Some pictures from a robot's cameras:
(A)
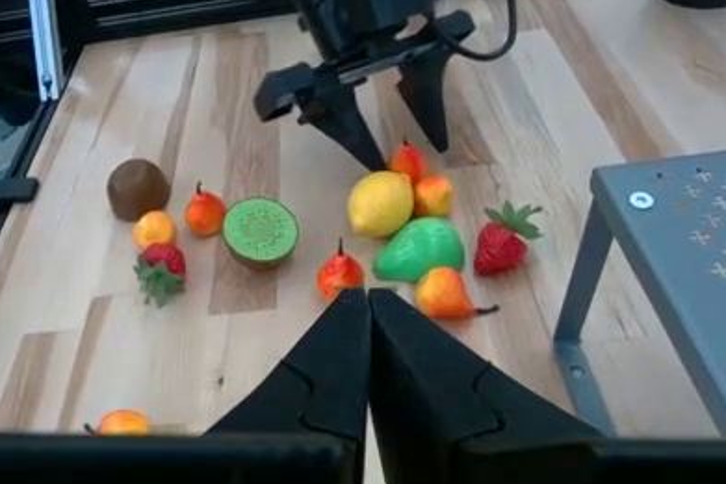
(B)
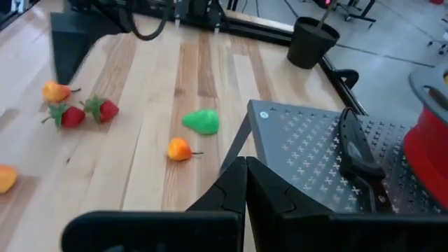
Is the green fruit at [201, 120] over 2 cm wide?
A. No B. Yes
B
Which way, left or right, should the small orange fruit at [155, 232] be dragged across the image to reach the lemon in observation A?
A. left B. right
B
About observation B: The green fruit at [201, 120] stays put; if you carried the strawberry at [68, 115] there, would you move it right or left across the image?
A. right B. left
A
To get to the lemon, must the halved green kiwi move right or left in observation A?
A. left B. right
B
